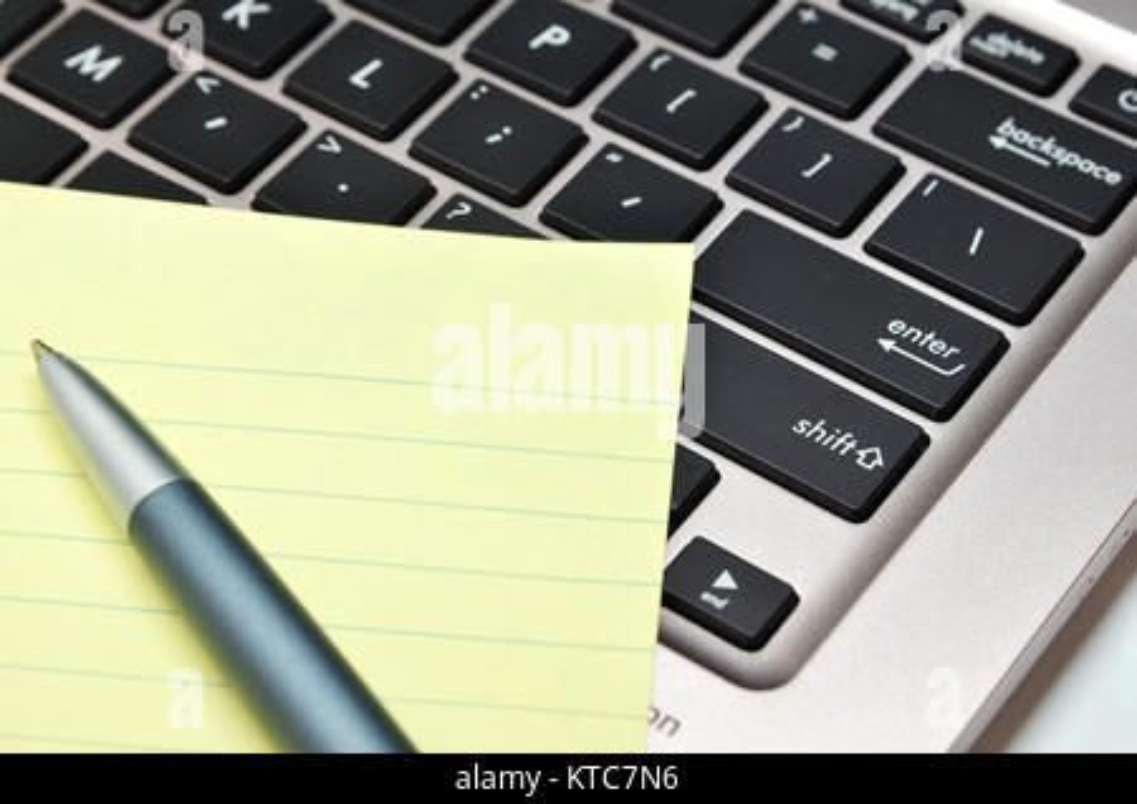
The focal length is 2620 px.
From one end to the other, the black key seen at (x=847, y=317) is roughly 4 cm.
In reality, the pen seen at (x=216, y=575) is 1 cm wide.
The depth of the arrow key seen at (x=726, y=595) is 31 cm.
